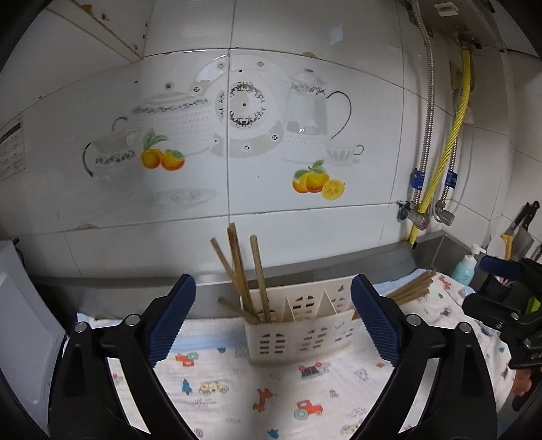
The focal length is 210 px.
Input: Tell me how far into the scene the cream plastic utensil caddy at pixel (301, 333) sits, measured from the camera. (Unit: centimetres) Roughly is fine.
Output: ~25 centimeters
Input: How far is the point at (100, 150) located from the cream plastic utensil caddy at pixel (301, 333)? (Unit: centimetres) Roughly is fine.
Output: ~39 centimeters
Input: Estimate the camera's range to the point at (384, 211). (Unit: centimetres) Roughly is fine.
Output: ~41 centimeters
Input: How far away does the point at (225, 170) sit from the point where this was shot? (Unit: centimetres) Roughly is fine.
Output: ~29 centimeters
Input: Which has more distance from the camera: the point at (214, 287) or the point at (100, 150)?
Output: The point at (214, 287)
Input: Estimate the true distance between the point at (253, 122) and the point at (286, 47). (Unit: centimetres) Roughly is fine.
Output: ~13 centimeters
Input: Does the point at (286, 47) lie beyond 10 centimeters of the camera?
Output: Yes
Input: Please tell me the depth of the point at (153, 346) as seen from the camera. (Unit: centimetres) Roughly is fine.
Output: ~6 centimeters
